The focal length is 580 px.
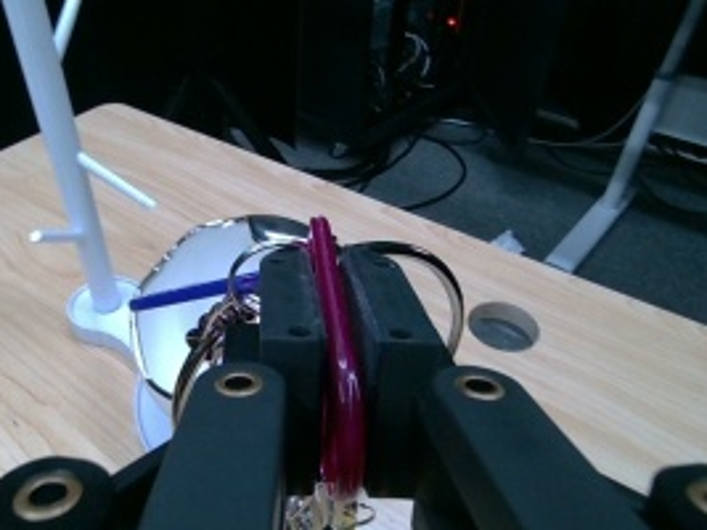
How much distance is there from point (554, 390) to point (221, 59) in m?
1.42

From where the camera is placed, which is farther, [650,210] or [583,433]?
[650,210]

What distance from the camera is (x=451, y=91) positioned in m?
1.97

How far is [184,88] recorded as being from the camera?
1.52 m

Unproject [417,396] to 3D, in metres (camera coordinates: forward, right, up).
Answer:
(0.080, 0.008, -0.018)

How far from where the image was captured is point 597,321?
440mm

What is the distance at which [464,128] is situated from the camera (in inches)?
79.23

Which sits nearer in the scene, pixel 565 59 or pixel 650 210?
pixel 650 210

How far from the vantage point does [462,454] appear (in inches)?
2.57

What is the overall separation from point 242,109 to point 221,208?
1103mm

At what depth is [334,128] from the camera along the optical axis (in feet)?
5.83

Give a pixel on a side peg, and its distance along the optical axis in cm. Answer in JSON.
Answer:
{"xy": [115, 184], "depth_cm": 33.5}

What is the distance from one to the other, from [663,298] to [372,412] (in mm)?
1543

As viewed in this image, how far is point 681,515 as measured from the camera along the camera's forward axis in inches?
2.33

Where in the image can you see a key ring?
(424, 282)

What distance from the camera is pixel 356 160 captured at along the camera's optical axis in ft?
5.94

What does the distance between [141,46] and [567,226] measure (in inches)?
48.53

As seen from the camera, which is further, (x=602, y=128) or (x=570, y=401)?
(x=602, y=128)

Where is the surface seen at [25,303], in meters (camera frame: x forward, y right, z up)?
(0.420, -0.256, -0.030)
